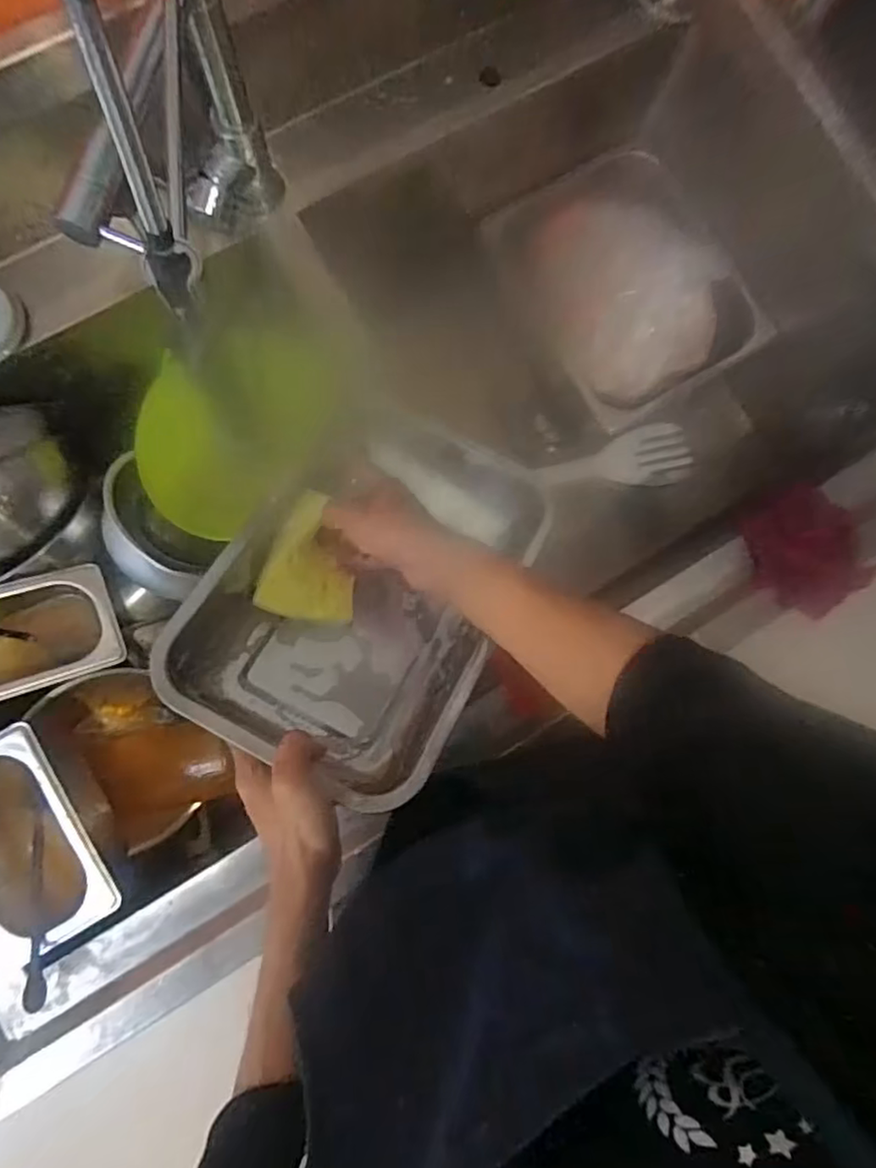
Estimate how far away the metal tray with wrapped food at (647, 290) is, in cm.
79.0
